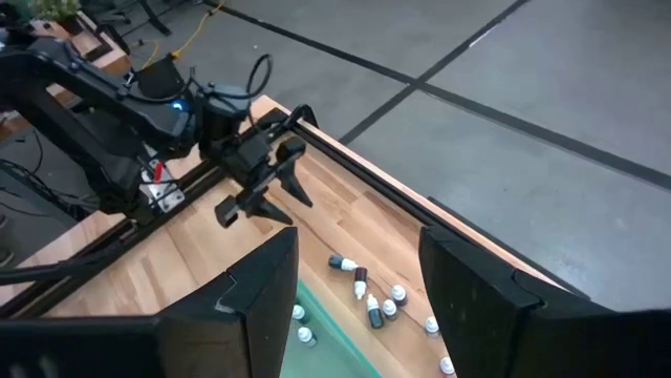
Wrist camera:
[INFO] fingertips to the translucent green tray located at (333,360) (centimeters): 43
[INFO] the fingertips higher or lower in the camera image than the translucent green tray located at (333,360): higher
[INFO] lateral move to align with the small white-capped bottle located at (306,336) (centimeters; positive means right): -5
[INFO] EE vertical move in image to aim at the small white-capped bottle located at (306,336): down
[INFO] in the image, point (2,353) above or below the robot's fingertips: below
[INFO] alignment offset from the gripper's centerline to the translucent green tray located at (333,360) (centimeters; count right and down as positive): -1, 34
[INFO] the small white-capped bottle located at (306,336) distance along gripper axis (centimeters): 27
